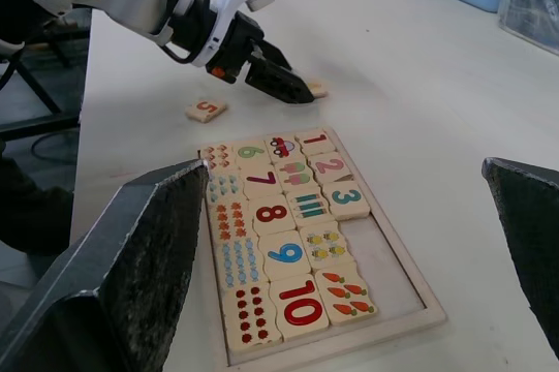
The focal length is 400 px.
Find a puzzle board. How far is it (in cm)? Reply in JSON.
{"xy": [371, 298], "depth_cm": 23.3}
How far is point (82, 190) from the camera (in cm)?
30.4
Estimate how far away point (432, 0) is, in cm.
71.1
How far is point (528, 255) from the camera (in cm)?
8.3
